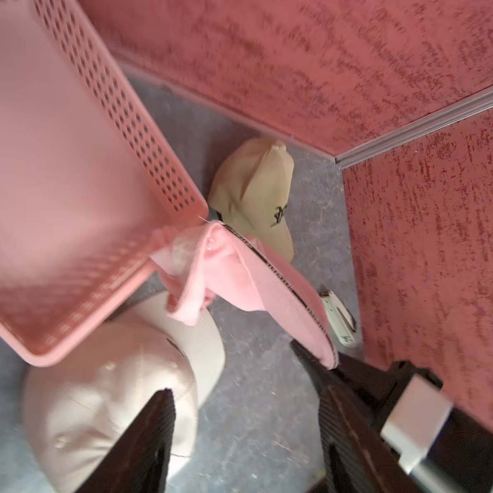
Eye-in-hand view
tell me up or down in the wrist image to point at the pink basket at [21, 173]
up

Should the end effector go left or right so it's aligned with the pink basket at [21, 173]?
left

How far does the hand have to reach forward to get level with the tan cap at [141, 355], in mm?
145

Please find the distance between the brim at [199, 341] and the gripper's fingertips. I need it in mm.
367

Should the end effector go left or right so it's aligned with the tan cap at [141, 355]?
left

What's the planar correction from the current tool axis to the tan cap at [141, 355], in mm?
left by 108; down by 136

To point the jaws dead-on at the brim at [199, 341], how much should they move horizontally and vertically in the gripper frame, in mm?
left by 76; down by 240

